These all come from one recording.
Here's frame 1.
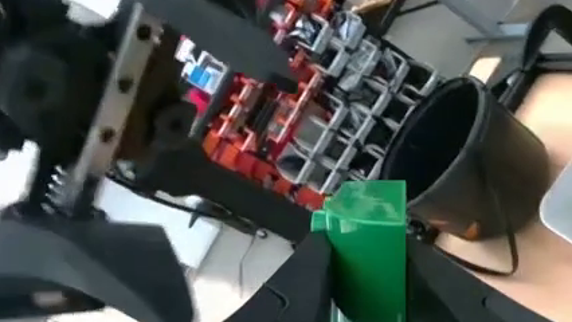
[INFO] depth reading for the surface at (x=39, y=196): 16.8 cm
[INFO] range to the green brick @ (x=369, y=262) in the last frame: 8.9 cm
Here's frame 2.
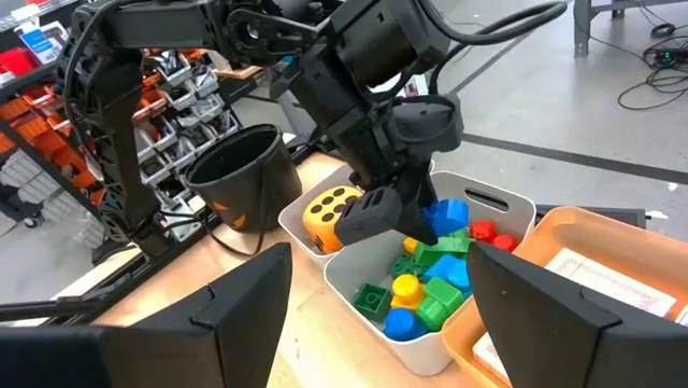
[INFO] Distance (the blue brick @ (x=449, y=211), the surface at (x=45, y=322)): 71.8 cm
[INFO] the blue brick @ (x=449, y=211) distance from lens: 34.2 cm
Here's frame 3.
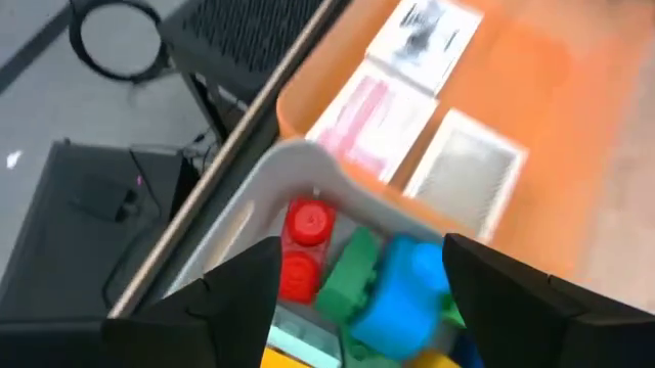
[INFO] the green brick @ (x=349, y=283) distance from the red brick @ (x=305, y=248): 3.4 cm
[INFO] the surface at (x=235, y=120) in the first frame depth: 225.5 cm
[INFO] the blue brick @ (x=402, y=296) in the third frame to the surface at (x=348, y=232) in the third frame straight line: 5.2 cm
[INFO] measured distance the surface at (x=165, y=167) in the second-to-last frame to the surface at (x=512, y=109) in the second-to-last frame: 216.4 cm
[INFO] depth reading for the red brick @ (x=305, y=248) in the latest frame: 19.5 cm
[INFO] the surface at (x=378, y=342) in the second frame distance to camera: 37.4 cm
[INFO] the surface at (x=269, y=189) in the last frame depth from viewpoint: 18.1 cm
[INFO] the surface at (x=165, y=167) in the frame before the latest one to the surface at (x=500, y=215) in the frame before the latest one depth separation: 174.4 cm
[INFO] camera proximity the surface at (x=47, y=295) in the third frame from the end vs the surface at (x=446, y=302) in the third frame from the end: the surface at (x=446, y=302) in the third frame from the end
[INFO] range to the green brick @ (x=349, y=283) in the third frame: 17.8 cm
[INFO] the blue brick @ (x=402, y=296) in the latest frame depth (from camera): 16.7 cm
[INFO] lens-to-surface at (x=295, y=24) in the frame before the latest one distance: 25.0 cm
